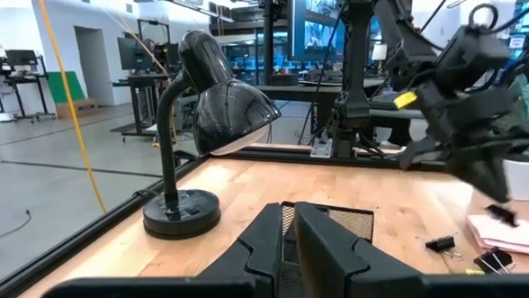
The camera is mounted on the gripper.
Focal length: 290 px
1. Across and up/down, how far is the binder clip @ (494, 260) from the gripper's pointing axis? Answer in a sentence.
It's 27.7 cm to the right and 17.9 cm down in the gripper's frame.
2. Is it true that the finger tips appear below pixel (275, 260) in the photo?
No.
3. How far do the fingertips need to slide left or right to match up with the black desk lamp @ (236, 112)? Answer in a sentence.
The left-right offset of the black desk lamp @ (236, 112) with respect to the end effector is 3.8 cm to the left.
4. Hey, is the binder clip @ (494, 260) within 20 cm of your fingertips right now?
no
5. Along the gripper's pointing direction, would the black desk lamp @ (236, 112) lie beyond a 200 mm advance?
yes
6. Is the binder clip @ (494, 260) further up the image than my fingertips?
No.
